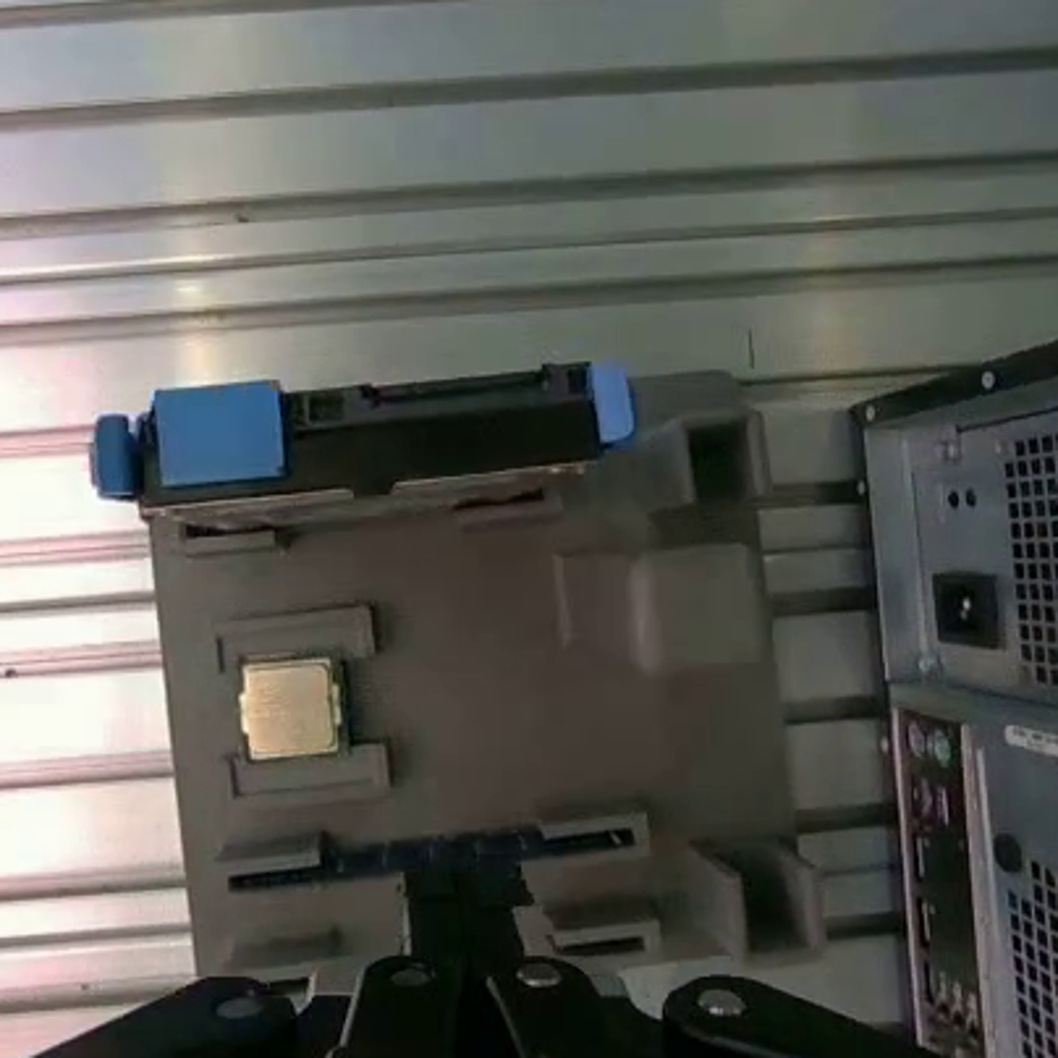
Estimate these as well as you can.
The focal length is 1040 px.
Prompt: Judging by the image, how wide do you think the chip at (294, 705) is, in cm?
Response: Looks like 3.5 centimeters.

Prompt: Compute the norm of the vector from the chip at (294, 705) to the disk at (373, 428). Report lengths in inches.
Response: Straight line: 6.2 inches.

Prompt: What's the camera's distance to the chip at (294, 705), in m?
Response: Depth: 0.354 meters.

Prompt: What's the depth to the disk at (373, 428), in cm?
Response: Looks like 22.4 centimeters.

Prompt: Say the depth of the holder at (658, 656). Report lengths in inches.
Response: Somewhere near 9.2 inches.

